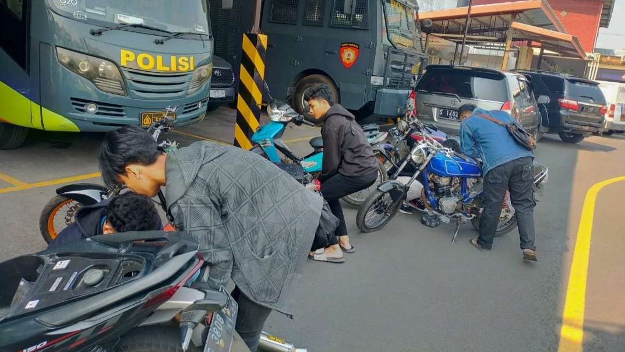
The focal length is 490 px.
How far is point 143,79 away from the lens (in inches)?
221

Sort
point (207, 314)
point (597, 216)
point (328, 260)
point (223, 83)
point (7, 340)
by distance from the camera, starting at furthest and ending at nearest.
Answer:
point (223, 83), point (597, 216), point (328, 260), point (207, 314), point (7, 340)

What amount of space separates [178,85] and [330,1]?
528cm

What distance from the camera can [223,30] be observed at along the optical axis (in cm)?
1084

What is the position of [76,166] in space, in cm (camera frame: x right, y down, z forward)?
(-276, -11, 577)

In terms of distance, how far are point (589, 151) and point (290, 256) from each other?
12.5m

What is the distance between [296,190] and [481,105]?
696cm

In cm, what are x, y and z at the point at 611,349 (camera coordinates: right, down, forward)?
(206, 119, 339)

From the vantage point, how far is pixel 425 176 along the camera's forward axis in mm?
5191

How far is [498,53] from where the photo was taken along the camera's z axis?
32375 mm

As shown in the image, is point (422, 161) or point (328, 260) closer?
point (328, 260)

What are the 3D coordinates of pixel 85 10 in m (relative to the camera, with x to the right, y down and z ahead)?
(-2.39, -1.74, 5.20)

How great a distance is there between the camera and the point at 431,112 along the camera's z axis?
8.47 m

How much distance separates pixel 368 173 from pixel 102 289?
297cm

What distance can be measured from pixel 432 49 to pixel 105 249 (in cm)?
2306

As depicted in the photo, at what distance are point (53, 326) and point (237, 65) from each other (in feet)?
32.0

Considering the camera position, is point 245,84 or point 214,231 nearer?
point 214,231

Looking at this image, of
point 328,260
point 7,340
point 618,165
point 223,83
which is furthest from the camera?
point 618,165

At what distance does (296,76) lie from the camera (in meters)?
10.7

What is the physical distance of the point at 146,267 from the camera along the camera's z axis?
1618mm

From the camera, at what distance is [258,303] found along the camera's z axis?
6.41ft

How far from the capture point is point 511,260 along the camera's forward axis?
482cm

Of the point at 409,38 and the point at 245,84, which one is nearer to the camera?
the point at 245,84
